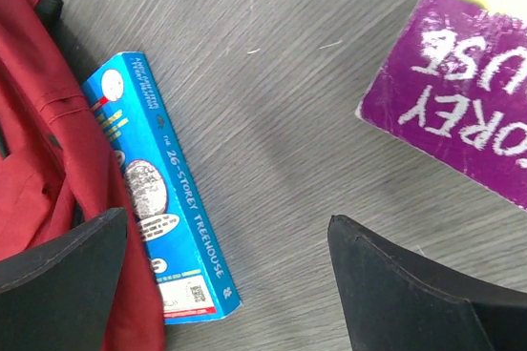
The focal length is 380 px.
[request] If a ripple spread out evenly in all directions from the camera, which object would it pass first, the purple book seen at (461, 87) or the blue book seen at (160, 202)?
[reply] the purple book
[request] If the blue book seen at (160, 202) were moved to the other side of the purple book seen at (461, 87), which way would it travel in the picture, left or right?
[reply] right
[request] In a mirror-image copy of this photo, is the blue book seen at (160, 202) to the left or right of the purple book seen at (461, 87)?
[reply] right
